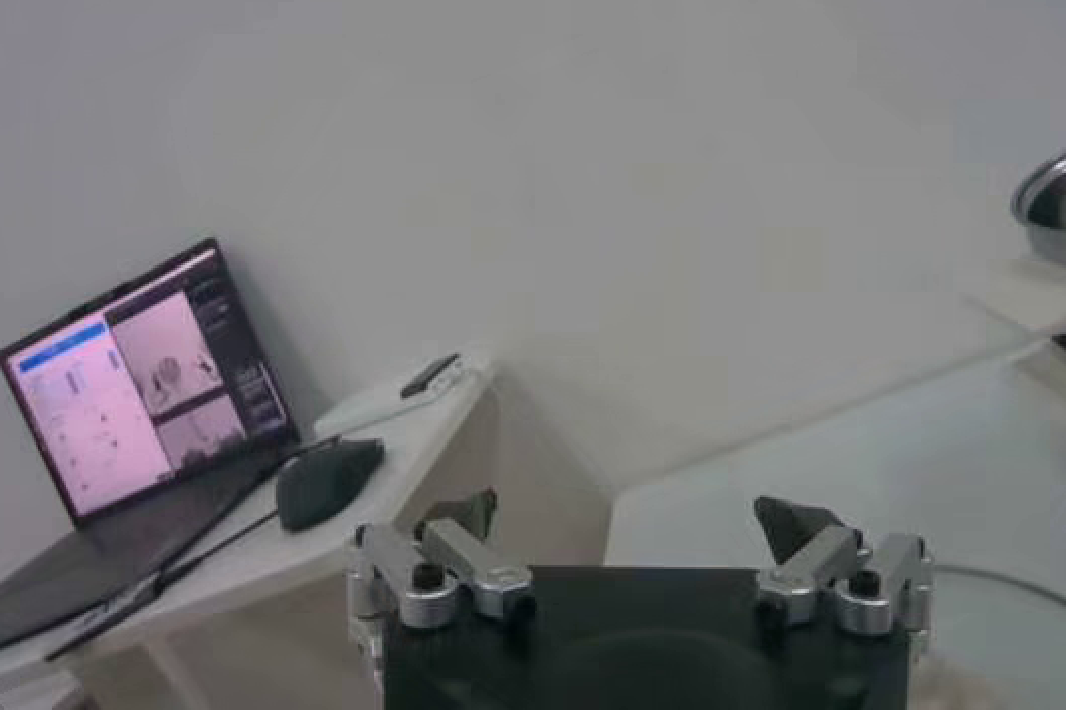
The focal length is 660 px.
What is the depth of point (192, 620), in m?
0.458
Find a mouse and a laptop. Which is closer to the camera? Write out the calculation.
Mouse: pixel (324, 477), depth ≈ 49.1 cm
Laptop: pixel (141, 379), depth ≈ 77.2 cm
Compare the depths: 49.1 < 77.2
Closer: mouse
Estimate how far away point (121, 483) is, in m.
0.806
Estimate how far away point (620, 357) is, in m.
0.723
